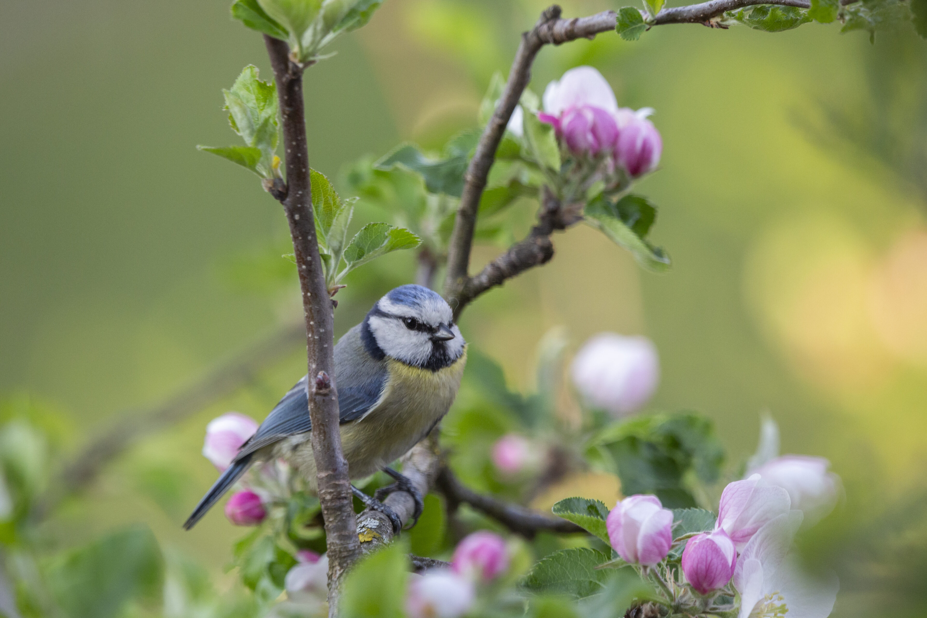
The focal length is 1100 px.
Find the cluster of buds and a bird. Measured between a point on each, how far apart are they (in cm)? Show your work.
Cluster of buds: pixel (598, 130), depth ≈ 33.6 cm
Bird: pixel (370, 398), depth ≈ 39.4 cm
Gap in the image plane ≈ 11.5 cm
Depth gap = 39.4 - 33.6 = 5.8 cm
Distance = √(gap in the image plane² + depth gap²) = √(11.5² + 5.8²) = 12.9 cm
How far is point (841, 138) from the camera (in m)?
0.246
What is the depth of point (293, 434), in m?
0.380
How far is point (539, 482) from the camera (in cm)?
44.6
